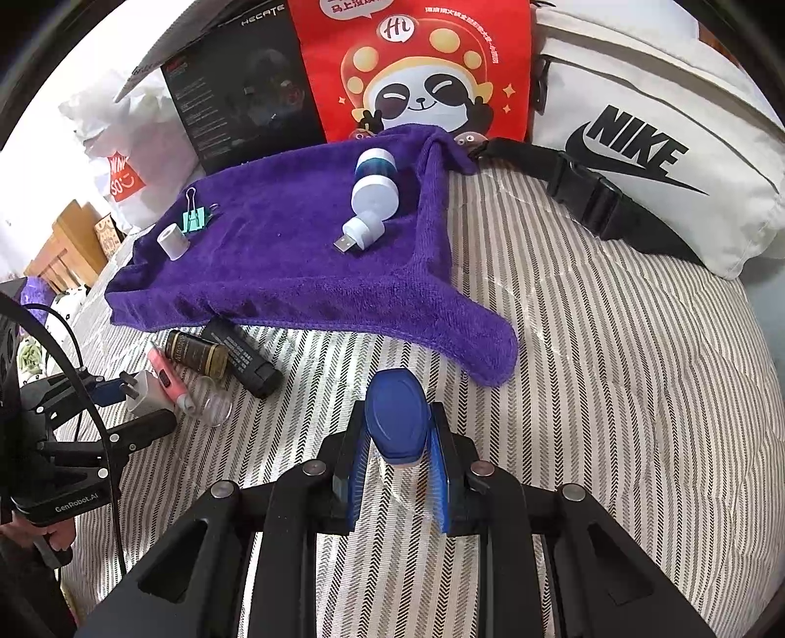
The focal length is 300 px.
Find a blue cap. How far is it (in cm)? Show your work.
Location: (396, 406)
Endpoints: (365, 421), (429, 411)
Span in pixels = sqrt((429 - 365)^2 + (421 - 411)^2) = 65 px
Physical span ≈ 2.2 cm
Distance from the camera = focal length * physical span / span in pixels = 300 * 2.2 / 65 = 10.2 cm
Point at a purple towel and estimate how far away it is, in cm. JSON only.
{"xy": [265, 262], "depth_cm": 22.0}
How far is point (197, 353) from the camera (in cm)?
16.4
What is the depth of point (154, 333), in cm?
20.7
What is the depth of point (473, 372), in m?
0.144
